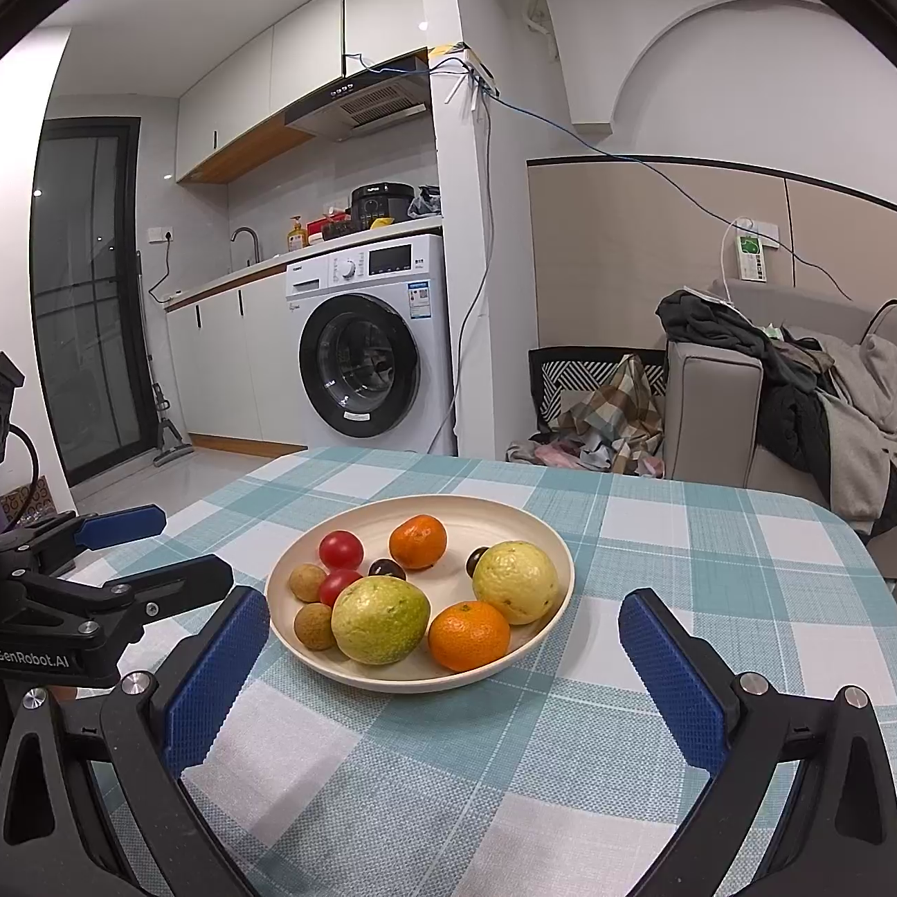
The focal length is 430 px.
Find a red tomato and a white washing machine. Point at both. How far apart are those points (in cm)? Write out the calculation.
Red tomato: pixel (341, 551), depth ≈ 28.5 cm
White washing machine: pixel (368, 308), depth ≈ 121.0 cm
Offset in the image plane ≈ 58.6 cm
Depth offset = 121.0 − 28.5 = 92.5 cm
Distance = √(offset in the image plane² + depth offset²) = √(58.6² + 92.5²) = 109.5 cm
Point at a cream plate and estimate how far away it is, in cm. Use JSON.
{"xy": [476, 523], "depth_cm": 33.7}
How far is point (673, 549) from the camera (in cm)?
29.3
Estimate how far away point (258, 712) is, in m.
0.186
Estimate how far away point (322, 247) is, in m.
1.274
